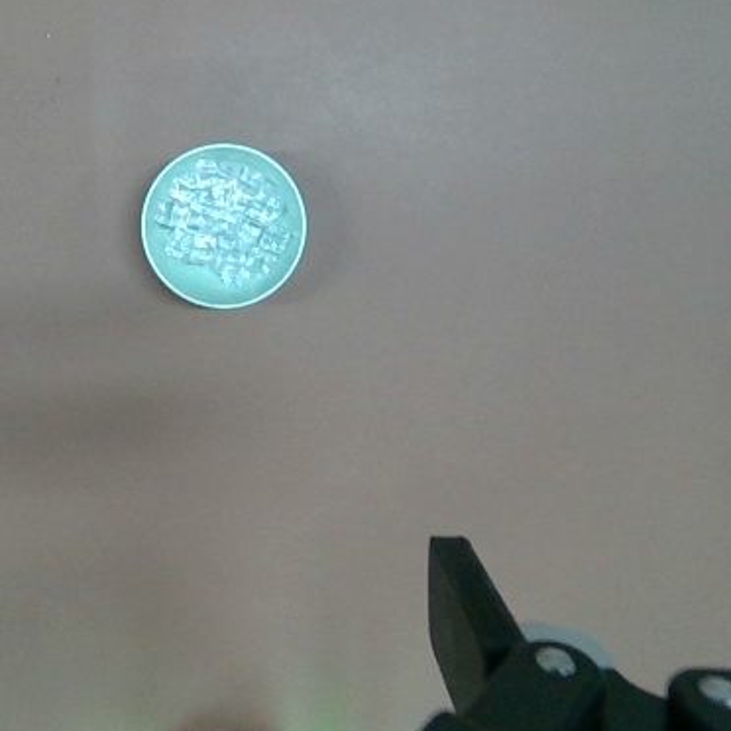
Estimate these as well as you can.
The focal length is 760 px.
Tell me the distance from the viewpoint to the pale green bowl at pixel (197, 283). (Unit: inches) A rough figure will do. Around 25 inches.
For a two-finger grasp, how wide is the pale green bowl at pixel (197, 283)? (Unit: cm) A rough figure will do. I'd put it at 13 centimetres.
